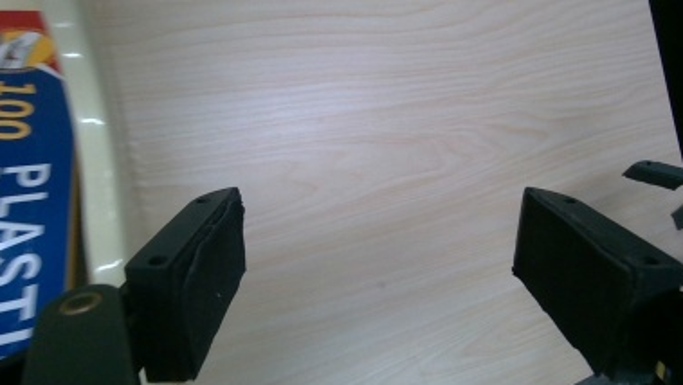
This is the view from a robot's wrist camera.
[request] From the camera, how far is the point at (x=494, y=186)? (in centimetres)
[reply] Approximately 35.4 centimetres
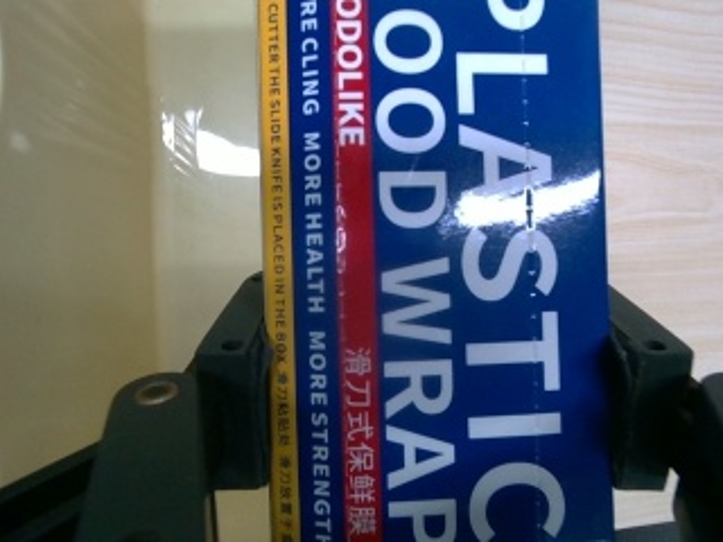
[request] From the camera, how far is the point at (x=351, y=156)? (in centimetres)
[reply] Approximately 7.7 centimetres
